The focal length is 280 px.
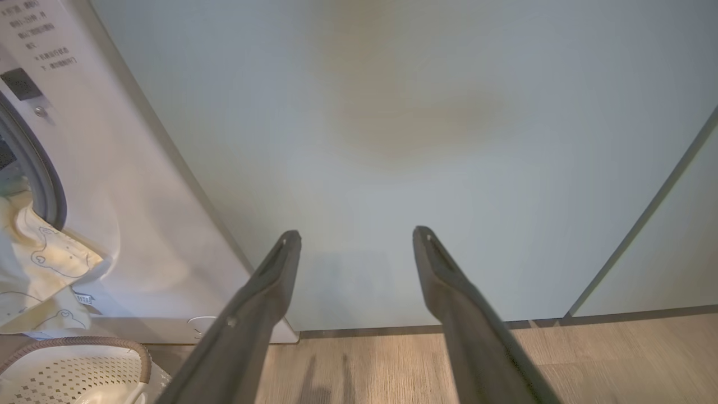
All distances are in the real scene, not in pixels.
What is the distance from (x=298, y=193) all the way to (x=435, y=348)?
40.0 centimetres

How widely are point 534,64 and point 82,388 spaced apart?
0.770 meters

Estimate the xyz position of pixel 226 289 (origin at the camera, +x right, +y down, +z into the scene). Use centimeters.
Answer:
(-17.5, 11.4, 35.7)

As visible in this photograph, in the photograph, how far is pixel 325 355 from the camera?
1.604 feet

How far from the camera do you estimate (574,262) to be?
319 mm

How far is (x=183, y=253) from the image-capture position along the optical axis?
303 millimetres

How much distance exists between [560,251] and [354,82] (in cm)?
29.5

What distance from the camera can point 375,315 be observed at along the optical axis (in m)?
0.402

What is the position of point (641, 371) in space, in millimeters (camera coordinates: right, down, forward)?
(457, 273, 411)

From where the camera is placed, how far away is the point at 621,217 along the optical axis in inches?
10.60

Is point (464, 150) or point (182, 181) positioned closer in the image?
point (464, 150)

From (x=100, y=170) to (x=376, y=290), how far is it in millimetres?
313

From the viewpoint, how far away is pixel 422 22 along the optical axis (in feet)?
0.504

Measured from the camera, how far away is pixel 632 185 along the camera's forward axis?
0.789ft

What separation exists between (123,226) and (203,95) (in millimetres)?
192

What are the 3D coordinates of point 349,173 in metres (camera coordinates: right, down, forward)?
(-0.008, -0.024, 0.226)

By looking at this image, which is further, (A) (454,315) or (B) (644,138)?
(B) (644,138)

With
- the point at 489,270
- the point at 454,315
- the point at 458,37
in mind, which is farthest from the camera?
the point at 489,270

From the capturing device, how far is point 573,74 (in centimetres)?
17.5

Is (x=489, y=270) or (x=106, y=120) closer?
(x=106, y=120)

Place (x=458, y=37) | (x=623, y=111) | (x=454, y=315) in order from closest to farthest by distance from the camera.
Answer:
(x=454, y=315), (x=458, y=37), (x=623, y=111)

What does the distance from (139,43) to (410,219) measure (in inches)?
9.46

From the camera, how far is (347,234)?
27.9 cm
